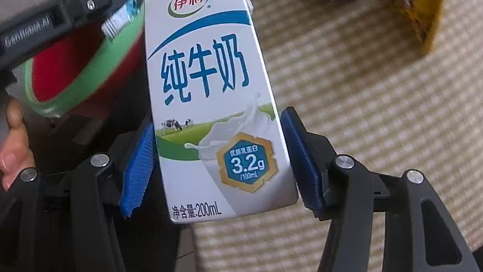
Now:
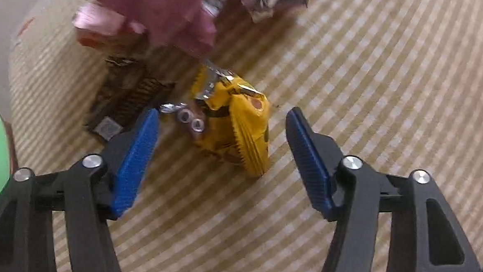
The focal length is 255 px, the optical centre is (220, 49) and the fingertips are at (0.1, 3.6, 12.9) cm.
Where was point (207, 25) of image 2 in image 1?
out of view
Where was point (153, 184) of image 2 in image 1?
[346, 42]
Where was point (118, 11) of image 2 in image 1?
out of view
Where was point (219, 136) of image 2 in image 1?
[425, 9]
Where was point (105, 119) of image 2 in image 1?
out of view
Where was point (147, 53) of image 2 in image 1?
out of view
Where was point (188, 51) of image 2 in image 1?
out of view
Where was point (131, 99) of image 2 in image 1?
out of view
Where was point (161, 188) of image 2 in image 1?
[352, 47]
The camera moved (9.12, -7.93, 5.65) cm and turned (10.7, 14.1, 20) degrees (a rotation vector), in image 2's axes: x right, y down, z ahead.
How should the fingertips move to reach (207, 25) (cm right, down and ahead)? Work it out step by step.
In image 1: out of view, so can't triangulate
Depth ≈ 13.8 cm
Right of the camera = (x - centre x) · depth / focal length = (207 - 220) · 13.8 / 255 = -0.7 cm
Down from the camera = (y - centre y) · depth / focal length = (25 - 49) · 13.8 / 255 = -1.3 cm
From the fingertips = (right, down, depth) - fingertips = (-0.7, -1.3, 13.8) - (0.1, 3.6, 12.9) = (-0.8, -4.9, 0.9) cm
Between the fingers? no
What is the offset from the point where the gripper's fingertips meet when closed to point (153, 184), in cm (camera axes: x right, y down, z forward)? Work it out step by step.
In image 1: (346, 42)
Lens distortion: too large to triangulate
Depth ≈ 14.1 cm
Right of the camera ≈ -4.3 cm
Down from the camera ≈ 8.5 cm
From the fingertips = (right, down, depth) - fingertips = (-4.3, 8.5, 14.1) - (0.1, 3.6, 12.9) = (-4.4, 4.9, 1.2) cm
Between the fingers? no
